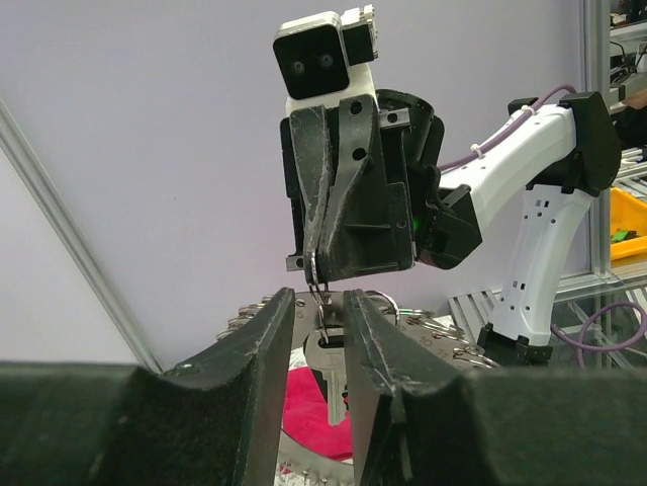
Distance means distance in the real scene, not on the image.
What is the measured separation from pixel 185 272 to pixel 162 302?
0.10 m

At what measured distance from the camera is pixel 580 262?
2.579ft

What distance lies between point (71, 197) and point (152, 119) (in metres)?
0.25

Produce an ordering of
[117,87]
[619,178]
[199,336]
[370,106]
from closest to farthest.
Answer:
1. [370,106]
2. [117,87]
3. [199,336]
4. [619,178]

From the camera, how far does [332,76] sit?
0.786 feet

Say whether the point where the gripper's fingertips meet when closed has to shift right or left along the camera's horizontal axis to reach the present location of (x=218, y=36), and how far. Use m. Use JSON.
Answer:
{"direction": "left", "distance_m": 0.178}

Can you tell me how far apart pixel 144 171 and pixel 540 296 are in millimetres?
718

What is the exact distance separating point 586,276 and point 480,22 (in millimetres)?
520

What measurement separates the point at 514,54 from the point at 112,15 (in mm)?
680

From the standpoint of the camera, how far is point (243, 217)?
0.80 meters

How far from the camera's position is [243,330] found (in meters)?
0.10

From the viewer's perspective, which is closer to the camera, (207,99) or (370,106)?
(370,106)

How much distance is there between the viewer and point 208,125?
28.62 inches

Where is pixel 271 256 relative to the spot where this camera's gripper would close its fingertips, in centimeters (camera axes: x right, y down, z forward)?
(-11.2, -0.1, 68.6)

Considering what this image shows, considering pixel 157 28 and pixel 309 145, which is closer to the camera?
pixel 309 145

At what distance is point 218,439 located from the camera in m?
0.06

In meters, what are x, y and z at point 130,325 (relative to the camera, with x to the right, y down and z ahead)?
(-0.460, 0.182, 0.922)

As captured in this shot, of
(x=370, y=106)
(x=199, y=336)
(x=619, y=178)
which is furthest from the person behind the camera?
(x=619, y=178)

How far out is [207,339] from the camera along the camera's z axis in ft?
3.09

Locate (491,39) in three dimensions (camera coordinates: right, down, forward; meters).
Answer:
(0.275, -0.346, 0.646)

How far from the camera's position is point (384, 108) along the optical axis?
0.993ft

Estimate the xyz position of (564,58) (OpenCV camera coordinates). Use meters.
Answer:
(0.401, -0.319, 0.653)

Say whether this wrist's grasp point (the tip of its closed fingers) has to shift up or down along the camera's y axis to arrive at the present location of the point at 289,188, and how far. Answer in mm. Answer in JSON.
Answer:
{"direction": "up", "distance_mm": 54}

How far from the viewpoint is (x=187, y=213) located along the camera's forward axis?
31.65 inches

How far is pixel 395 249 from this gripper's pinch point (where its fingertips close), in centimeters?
8.3

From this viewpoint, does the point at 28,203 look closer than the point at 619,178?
Yes

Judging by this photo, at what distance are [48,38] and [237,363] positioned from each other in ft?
2.80
